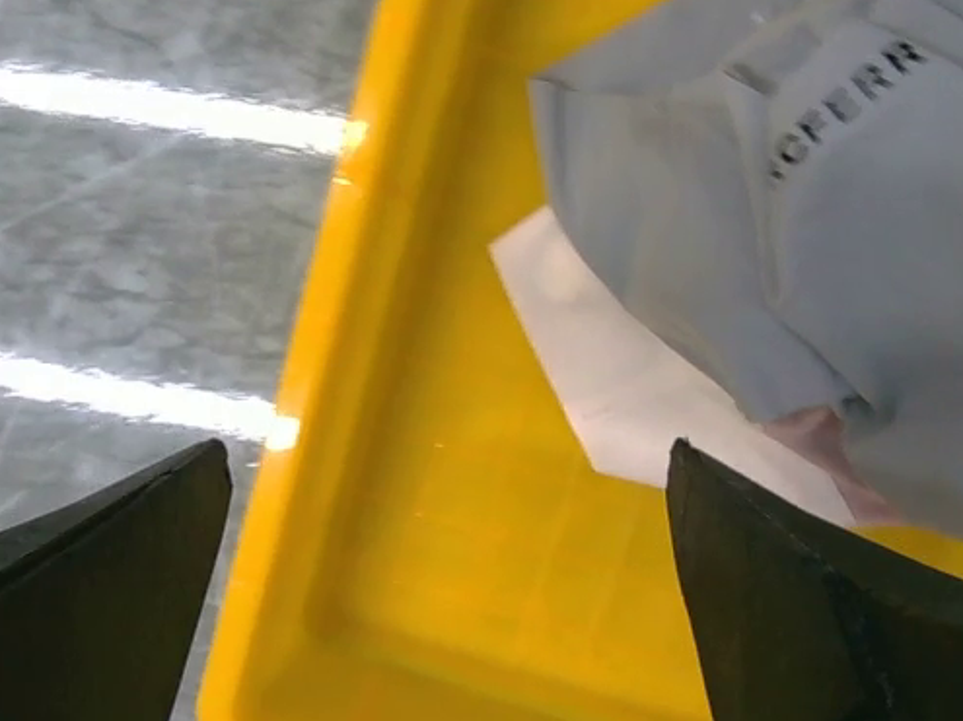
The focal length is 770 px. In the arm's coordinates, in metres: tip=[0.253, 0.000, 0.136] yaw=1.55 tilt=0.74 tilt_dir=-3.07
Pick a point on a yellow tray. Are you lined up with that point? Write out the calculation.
Yellow tray: pixel (452, 648)
Where the gripper would land if lowered vertically: (488, 371)
Offset right in the picture ≈ -0.014 m
Offset up in the picture ≈ -0.107 m
Picture right, in the arm's axes = (cos(yaw), sin(yaw)) = (cos(1.55), sin(1.55)) = (0.021, 1.000)
Picture up, in the arm's axes = (-sin(yaw), cos(yaw)) = (-1.000, 0.021)
Move = offset right × picture right + offset up × picture up = -0.014 × (0.021, 1.000) + (-0.107) × (-1.000, 0.021) = (0.107, -0.016) m
Target = tip + move = (0.253, 0.000) + (0.107, -0.016) = (0.360, -0.016) m
Length of the move = √(0.107² + (-0.016)²) = 0.108 m
Lined up (within 0.02 m)? 0.108 ≥ 0.02, so no
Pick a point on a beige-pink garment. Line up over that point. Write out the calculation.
Beige-pink garment: pixel (812, 430)
Where the gripper would land if lowered vertically: (488, 371)
Offset right in the picture ≈ 0.103 m
Offset up in the picture ≈ -0.014 m
Picture right, in the arm's axes = (cos(yaw), sin(yaw)) = (cos(1.55), sin(1.55)) = (0.021, 1.000)
Picture up, in the arm's axes = (-sin(yaw), cos(yaw)) = (-1.000, 0.021)
Move = offset right × picture right + offset up × picture up = 0.103 × (0.021, 1.000) + (-0.014) × (-1.000, 0.021) = (0.016, 0.103) m
Target = tip + move = (0.253, 0.000) + (0.016, 0.103) = (0.269, 0.103) m
Length of the move = √(0.016² + 0.103²) = 0.104 m
Lined up already (within 0.02 m)? 0.104 ≥ 0.02, so no
